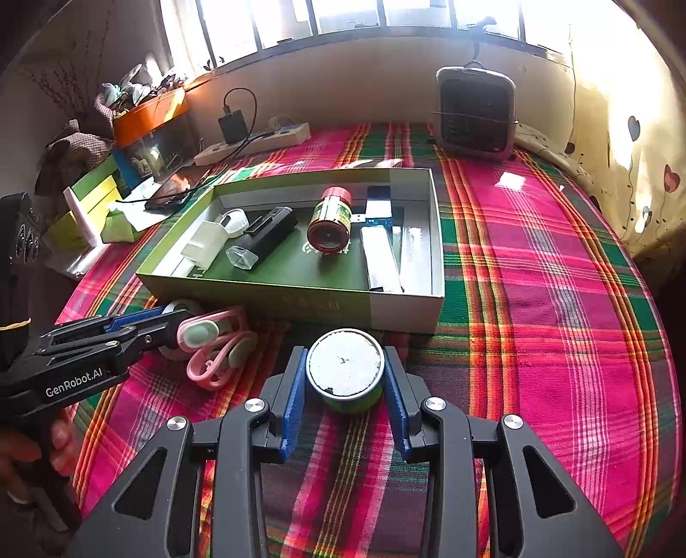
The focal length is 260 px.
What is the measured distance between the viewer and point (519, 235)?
195mm

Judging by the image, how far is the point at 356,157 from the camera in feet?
1.121

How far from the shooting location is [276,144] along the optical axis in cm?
43.2

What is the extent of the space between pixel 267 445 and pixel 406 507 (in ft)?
0.264

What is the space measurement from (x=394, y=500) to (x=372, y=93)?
1.969 feet

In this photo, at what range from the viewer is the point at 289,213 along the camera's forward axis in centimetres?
22.6

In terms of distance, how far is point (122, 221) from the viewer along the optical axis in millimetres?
280

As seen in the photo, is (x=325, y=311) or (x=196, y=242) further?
(x=196, y=242)

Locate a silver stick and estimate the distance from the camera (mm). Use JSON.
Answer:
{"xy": [379, 260], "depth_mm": 179}

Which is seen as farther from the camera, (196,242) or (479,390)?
(196,242)

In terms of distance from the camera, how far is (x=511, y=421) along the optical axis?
6.3cm

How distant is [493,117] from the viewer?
0.813 ft

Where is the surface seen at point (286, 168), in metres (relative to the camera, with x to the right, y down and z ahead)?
(-0.078, -0.169, 0.343)

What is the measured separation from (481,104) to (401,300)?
0.309 meters

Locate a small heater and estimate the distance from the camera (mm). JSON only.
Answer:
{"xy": [476, 114], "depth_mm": 258}

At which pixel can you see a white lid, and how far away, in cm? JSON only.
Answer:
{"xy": [345, 362], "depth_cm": 10.9}

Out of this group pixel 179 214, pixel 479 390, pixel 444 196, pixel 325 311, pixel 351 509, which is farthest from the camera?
pixel 179 214

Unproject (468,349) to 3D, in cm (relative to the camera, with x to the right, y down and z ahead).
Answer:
(7.4, 3.5, 13.8)

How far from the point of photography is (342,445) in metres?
0.116

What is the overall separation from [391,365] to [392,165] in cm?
27.6
